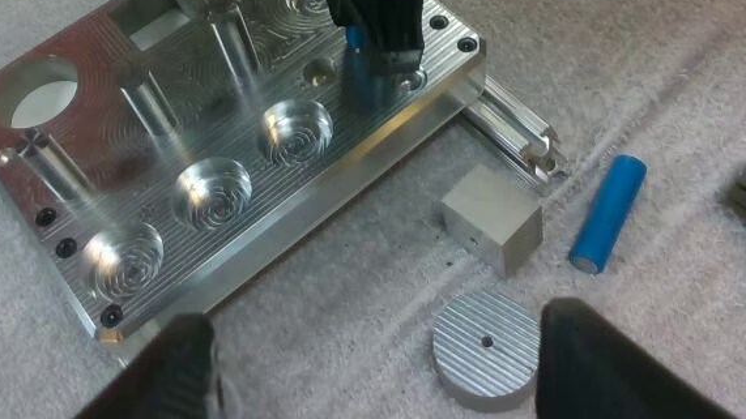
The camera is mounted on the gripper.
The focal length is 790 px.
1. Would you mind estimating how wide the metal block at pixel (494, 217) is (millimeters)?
51 mm.
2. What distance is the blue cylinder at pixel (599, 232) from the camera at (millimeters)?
401 mm.
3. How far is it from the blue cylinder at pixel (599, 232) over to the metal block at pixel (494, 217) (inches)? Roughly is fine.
2 in.
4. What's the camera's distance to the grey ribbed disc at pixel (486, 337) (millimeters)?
368 mm.
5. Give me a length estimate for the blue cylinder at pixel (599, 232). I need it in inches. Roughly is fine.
3 in.
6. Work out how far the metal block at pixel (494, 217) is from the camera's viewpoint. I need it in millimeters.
386 mm.
